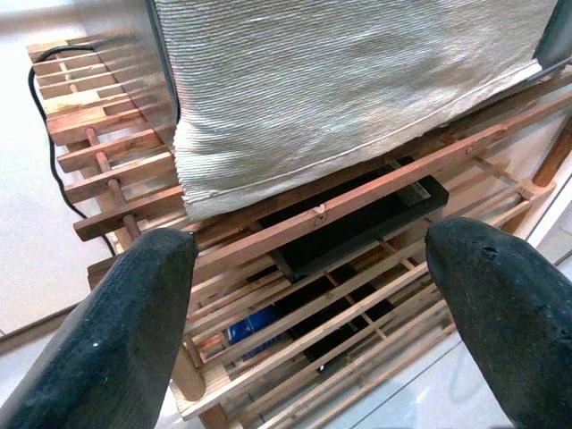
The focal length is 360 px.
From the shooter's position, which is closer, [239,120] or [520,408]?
[520,408]

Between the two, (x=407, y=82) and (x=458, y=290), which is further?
(x=407, y=82)

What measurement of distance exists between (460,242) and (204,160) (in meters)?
0.154

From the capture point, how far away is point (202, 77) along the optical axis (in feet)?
0.572

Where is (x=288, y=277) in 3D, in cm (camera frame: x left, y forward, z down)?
(-0.4, 42.6, 8.1)

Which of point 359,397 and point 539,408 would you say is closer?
point 539,408

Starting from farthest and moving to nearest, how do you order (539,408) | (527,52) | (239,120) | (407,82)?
1. (527,52)
2. (407,82)
3. (239,120)
4. (539,408)

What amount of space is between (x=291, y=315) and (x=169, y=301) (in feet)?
1.148

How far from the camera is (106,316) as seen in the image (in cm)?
6.0

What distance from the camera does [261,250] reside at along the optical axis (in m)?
0.247

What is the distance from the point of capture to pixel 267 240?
0.803 ft

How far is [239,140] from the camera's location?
0.201 m

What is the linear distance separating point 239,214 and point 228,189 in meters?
0.033

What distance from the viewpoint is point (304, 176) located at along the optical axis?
239mm

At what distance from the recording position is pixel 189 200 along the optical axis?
0.214m

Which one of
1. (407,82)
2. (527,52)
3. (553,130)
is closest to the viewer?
(407,82)

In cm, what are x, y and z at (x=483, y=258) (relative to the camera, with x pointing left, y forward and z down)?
(-4.2, 7.4, 1.0)

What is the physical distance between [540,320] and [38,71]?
564 mm

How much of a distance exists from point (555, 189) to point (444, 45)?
0.471 m

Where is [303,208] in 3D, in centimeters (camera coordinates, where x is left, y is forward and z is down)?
(-1.4, 26.8, 0.0)

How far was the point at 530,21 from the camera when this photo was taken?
0.932 feet

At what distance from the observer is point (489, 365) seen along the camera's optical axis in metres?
0.075

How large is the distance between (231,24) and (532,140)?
52.4 centimetres
